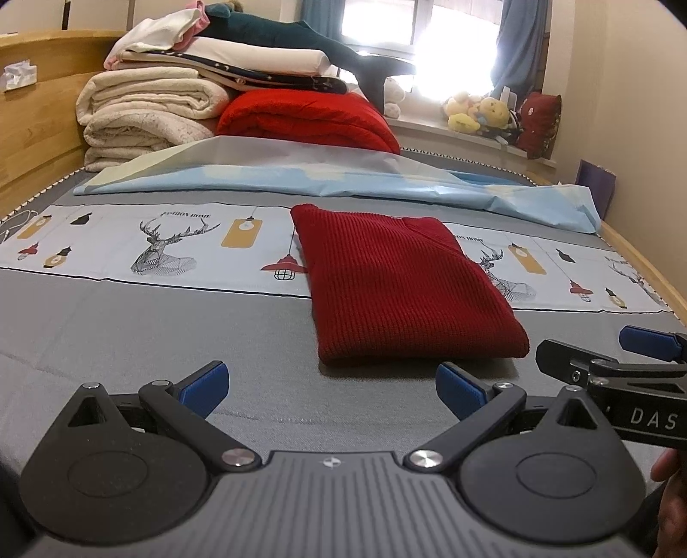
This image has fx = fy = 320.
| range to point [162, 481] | 4.8 cm. |
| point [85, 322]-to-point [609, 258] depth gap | 39.1 cm. |
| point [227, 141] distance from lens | 84.5 cm. |
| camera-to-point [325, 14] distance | 200.3 cm. |
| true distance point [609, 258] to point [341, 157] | 95.0 cm. |
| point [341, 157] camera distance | 94.9 cm. |
